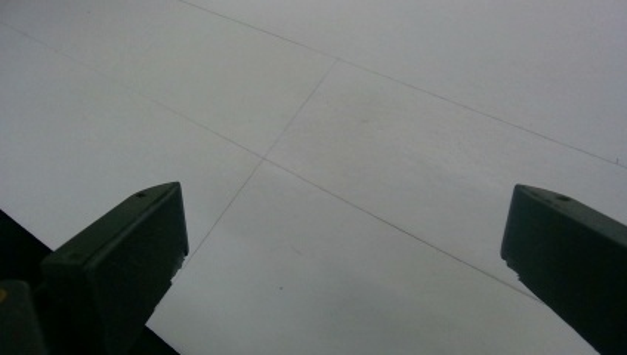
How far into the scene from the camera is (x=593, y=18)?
22.7 centimetres

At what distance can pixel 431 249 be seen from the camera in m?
0.168

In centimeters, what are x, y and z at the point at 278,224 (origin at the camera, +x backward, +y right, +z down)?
(-18.1, -1.9, 2.6)

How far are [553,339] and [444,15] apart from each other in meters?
0.218

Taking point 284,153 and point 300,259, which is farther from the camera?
point 284,153

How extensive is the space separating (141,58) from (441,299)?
0.264 meters

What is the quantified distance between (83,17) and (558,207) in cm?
35.5

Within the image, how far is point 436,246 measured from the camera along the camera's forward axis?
0.168 meters

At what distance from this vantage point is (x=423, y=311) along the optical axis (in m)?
0.156

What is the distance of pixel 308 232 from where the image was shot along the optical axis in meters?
0.177

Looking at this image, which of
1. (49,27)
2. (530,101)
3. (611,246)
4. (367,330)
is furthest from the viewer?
(49,27)

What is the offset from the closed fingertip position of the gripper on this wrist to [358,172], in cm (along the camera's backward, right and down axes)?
(-7.8, 1.8, -0.9)

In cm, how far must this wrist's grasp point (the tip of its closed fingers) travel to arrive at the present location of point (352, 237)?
6.8

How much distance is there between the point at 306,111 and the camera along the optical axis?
0.699ft

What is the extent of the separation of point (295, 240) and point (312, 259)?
14mm

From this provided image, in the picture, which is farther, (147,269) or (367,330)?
(367,330)

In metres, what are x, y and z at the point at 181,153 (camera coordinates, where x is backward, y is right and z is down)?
(-0.207, -0.085, -0.015)

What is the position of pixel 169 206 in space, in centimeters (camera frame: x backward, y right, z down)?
(-8.1, -3.6, 0.7)

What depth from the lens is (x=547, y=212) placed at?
0.253ft

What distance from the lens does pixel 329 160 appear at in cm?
19.6

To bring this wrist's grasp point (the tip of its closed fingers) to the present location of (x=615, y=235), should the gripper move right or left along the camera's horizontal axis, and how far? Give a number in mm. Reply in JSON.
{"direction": "right", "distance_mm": 52}

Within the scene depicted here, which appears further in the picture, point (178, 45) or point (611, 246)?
point (178, 45)

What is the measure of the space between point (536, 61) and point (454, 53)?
5.3cm

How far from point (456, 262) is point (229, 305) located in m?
0.118

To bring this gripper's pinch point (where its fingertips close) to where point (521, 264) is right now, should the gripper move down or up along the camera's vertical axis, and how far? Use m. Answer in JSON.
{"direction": "down", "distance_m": 0.017}

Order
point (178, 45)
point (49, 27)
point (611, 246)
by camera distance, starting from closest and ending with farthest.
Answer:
point (611, 246)
point (178, 45)
point (49, 27)

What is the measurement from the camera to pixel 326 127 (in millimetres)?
206
